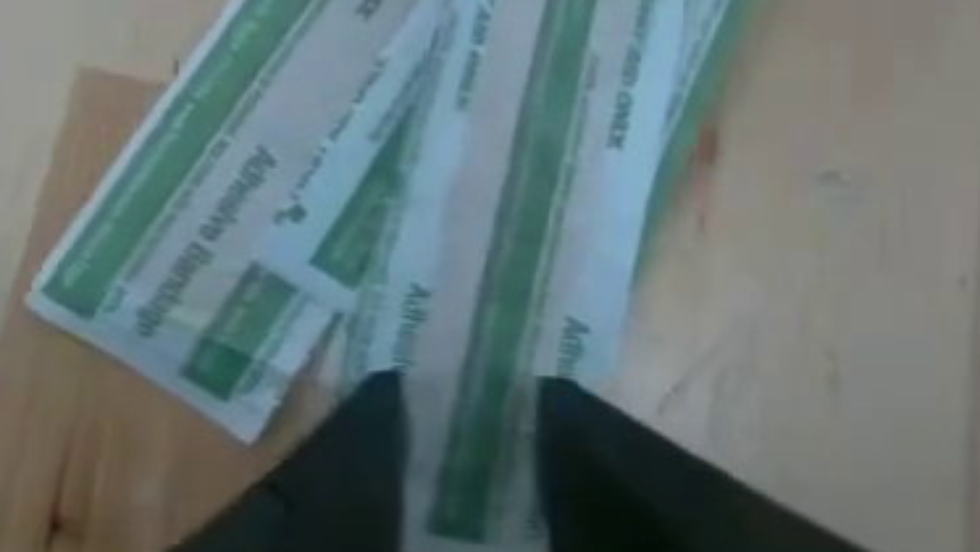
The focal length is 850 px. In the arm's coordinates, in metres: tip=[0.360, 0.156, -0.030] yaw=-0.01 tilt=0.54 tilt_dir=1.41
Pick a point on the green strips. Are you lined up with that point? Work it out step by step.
Green strips: pixel (440, 206)
Going straight down, the gripper lands at: (474, 408)
Gap right in the image ~ -0.007 m
Gap up in the image ~ 0.021 m
Image right, in the arm's axes = (cos(yaw), sin(yaw)) = (cos(-0.01), sin(-0.01)) = (1.000, -0.010)
Image up, in the arm's axes = (-sin(yaw), cos(yaw)) = (0.010, 1.000)
Move = gap right * image right + gap up * image up = -0.007 * (1.000, -0.010) + 0.021 * (0.010, 1.000) = (-0.007, 0.021) m
Goal = tip + move = (0.360, 0.156) + (-0.007, 0.021) = (0.353, 0.177) m
Distance to move = sqrt((-0.007)**2 + 0.021**2) = 0.022 m
Lined up (within 0.02 m)? 0.022 >= 0.02, so no
